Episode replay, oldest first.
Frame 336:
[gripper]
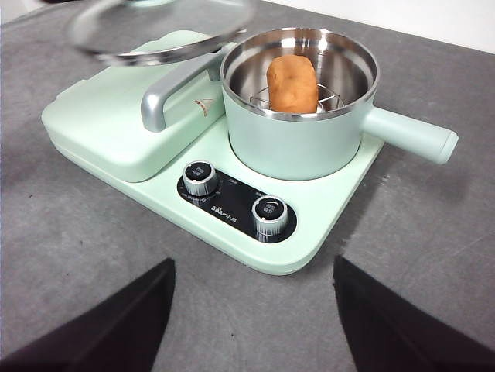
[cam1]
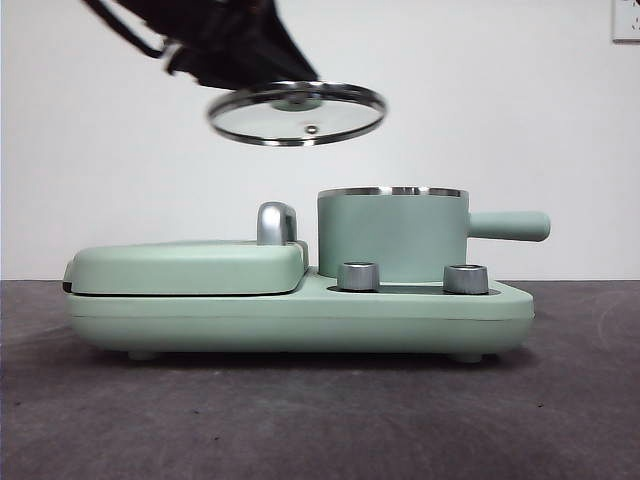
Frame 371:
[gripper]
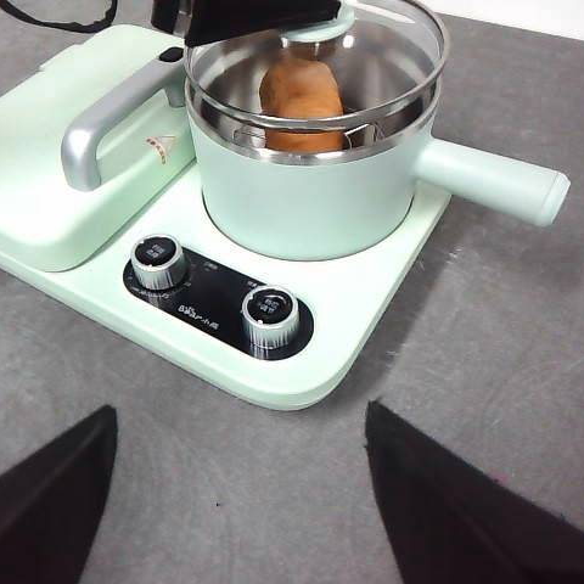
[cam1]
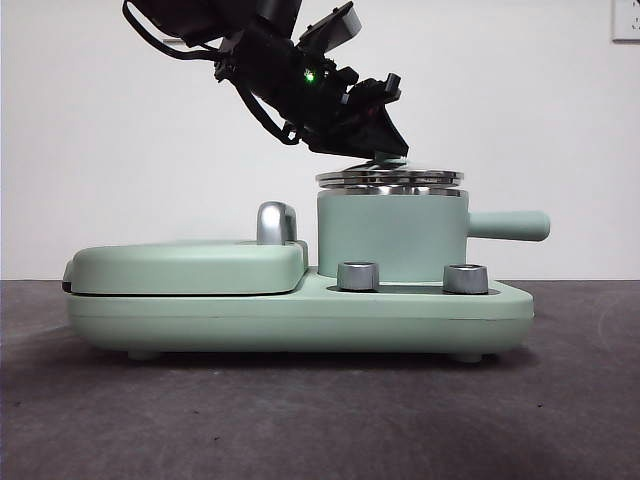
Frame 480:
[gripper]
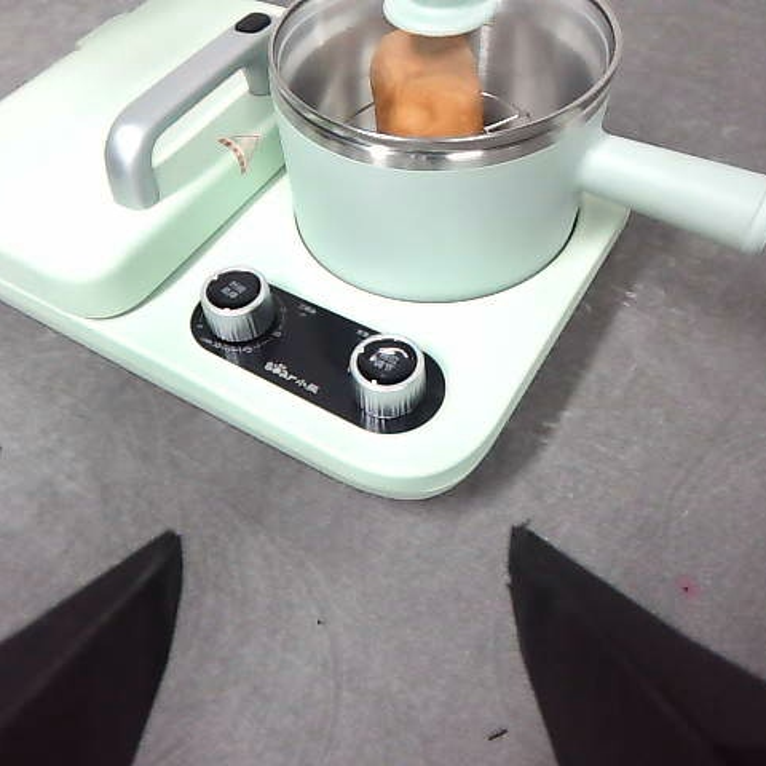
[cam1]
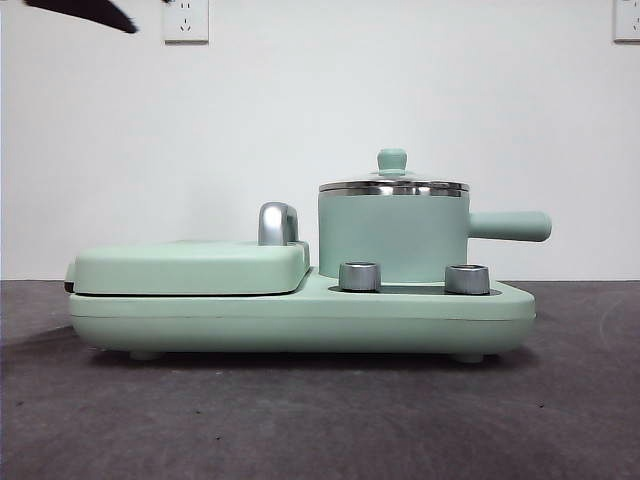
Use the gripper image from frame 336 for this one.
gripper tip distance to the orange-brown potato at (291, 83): 25.6 cm
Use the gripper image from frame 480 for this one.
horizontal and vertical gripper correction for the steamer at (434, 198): 3.8 cm to the right, 3.4 cm up
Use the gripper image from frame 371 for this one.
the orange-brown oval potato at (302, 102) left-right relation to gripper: Right
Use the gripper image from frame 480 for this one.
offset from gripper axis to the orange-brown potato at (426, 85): 3.7 cm to the right, 7.8 cm up
